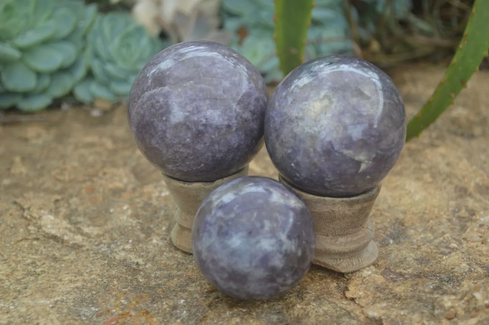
distance from camera to the large purple sphere near (198, 111)? In mm, please. Use a full sentence.
The large purple sphere near (198, 111) appears at a camera distance of 384 millimetres.
Which has the lower depth value, the stone sphere stand near (342, 229) or the green succulent plant near (115, 57)? Use a full sentence.
Comparing the stone sphere stand near (342, 229) and the green succulent plant near (115, 57), the smaller distance from the camera belongs to the stone sphere stand.
Find the depth of the pale green succulent leaf near (36, 35). In mm, please. Use a full sentence.
Along the camera's viewing axis, the pale green succulent leaf near (36, 35) is 545 millimetres out.
Estimate how far from the lens point (424, 179) is. In mm, please. Use a full sentence.
The scene depth at point (424, 179) is 484 millimetres.
Depth reading at point (51, 235)? In mm, please. Use a full sentence.
The distance between the camera and point (51, 235) comes out to 439 millimetres.
How much further from the lens than point (309, 155) is point (385, 212)? In mm, please. Use a full sentence.
Point (385, 212) sits deeper in the scene than point (309, 155), by 81 millimetres.
